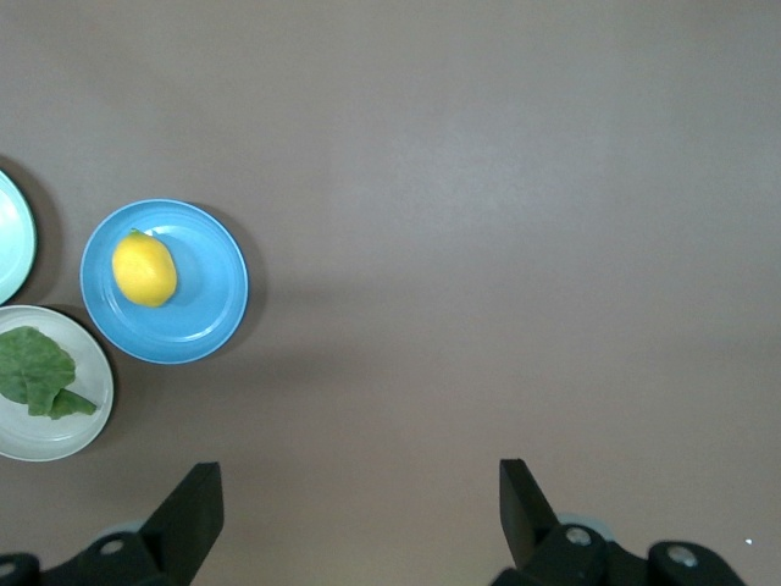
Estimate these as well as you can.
[request] Quick one: gripper-relative move to the lemon, all three components? Tell me briefly.
[reply] Should be 26.1 centimeters left, 5.4 centimeters up and 36.2 centimeters forward.
